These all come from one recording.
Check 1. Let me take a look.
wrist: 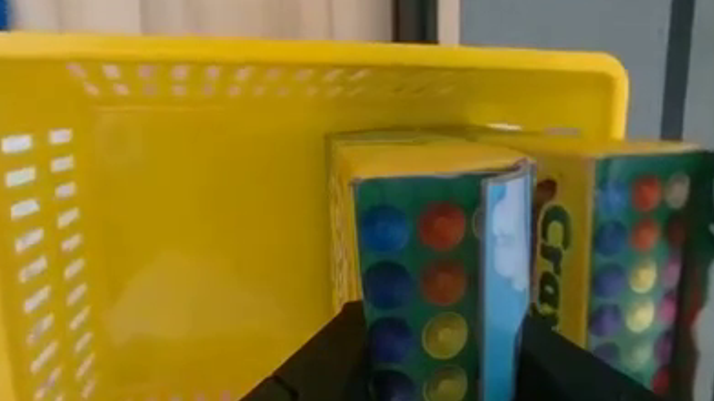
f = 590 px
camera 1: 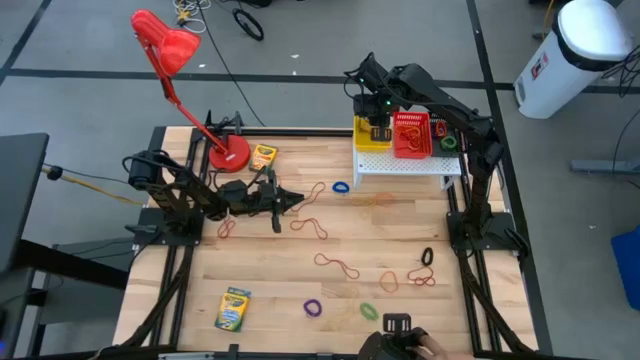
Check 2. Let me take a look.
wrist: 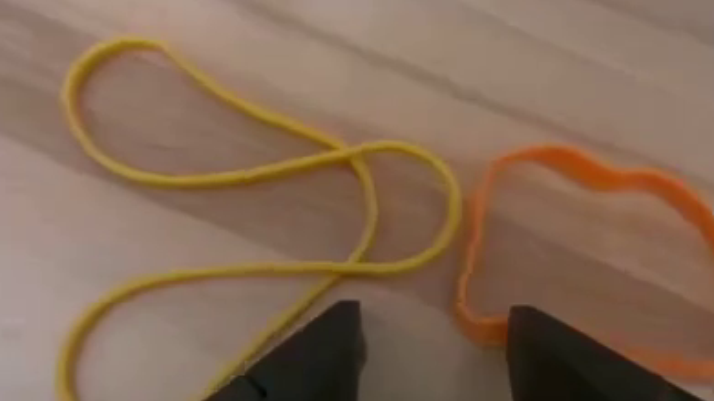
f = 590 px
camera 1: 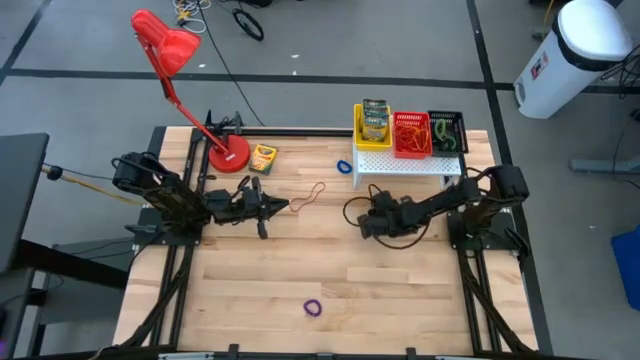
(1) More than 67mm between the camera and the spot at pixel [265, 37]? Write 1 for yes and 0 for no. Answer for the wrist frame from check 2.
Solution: 1
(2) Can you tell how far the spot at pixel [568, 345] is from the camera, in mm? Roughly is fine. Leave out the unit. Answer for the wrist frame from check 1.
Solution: 83
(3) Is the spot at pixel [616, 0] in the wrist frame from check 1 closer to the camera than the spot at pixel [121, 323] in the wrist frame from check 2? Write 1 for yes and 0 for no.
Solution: 0
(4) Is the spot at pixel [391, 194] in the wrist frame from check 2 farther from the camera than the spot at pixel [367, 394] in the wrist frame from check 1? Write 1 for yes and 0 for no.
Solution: 1
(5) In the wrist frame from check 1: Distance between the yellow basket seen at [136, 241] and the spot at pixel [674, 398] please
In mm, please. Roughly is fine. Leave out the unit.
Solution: 148
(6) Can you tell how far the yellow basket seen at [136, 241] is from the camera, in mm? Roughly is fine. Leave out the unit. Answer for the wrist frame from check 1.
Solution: 178
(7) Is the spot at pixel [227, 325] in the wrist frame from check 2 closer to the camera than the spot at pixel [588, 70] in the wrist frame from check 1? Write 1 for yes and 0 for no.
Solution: 1
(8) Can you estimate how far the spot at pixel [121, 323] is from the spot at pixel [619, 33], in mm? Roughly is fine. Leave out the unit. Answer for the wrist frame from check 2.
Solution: 123
